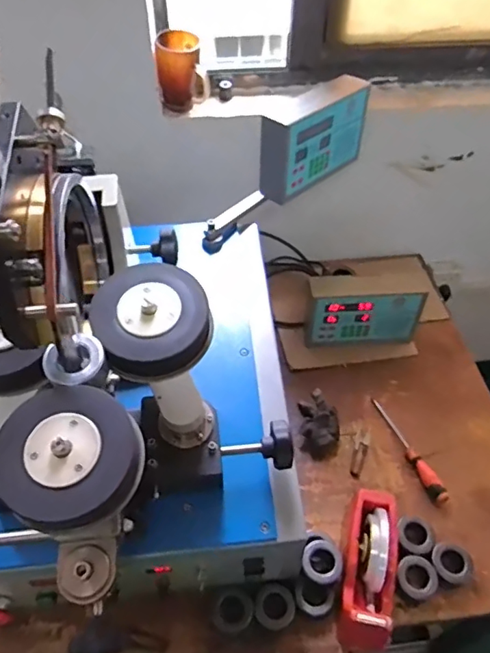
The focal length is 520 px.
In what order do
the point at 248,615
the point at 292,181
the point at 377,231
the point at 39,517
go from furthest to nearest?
1. the point at 377,231
2. the point at 292,181
3. the point at 248,615
4. the point at 39,517

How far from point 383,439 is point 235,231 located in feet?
1.542

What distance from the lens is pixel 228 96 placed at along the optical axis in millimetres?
995

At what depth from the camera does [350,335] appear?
1047 mm

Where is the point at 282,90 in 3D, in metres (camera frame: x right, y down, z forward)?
(0.075, -0.463, 1.013)

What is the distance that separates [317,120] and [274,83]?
0.675 ft

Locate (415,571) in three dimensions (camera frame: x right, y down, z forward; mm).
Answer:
(262, 375, 791)

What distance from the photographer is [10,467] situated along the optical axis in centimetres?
48.3

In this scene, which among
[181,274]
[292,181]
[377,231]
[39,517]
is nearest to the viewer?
[39,517]

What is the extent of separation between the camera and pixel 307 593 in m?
0.756

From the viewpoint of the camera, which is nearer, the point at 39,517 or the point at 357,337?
the point at 39,517

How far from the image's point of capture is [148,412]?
679 mm

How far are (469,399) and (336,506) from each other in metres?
0.354

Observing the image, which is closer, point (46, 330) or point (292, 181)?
point (46, 330)

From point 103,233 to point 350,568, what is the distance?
590 millimetres

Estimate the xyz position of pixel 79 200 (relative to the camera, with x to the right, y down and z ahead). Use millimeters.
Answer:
(-212, -162, 664)

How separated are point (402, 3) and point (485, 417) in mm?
782

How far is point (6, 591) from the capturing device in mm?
724

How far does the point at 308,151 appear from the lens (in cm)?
88.1

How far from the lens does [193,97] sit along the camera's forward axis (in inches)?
37.56

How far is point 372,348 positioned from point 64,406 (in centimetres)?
71.6

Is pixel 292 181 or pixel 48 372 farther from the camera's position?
pixel 292 181

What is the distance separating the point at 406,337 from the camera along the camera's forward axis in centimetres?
107.4
